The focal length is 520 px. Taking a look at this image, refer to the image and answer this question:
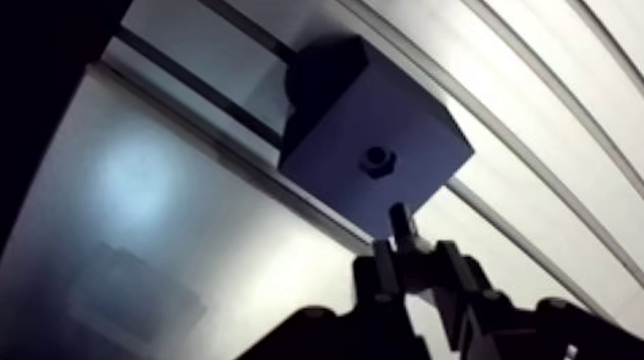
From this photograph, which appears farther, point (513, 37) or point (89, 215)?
point (89, 215)

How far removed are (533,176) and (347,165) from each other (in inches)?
6.31

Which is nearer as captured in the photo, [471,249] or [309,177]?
[309,177]

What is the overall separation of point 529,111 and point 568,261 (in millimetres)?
140

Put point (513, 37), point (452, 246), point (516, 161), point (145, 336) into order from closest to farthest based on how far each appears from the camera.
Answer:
point (452, 246), point (513, 37), point (516, 161), point (145, 336)

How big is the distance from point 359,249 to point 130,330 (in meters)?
0.203

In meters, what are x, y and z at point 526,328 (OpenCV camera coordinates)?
(0.049, 0.035, 0.113)

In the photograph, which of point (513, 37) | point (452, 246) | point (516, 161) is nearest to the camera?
point (452, 246)

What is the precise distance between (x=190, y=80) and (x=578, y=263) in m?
0.328

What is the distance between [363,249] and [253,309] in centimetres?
9.8

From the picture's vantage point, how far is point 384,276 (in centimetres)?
15.0

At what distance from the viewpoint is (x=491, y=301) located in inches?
5.19

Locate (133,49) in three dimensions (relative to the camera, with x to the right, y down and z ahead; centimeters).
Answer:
(-12.0, -8.5, 31.0)

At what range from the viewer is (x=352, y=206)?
0.916 ft

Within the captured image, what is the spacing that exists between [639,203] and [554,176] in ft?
0.281

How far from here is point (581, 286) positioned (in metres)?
0.397

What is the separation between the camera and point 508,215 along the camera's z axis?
1.197 ft

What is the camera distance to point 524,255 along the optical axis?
382 mm

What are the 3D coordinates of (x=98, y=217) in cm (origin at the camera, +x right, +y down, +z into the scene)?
(-16.1, 2.5, 35.0)

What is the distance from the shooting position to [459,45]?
309mm

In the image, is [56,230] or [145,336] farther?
[145,336]

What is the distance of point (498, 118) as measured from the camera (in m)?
0.330

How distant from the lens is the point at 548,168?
34.7cm
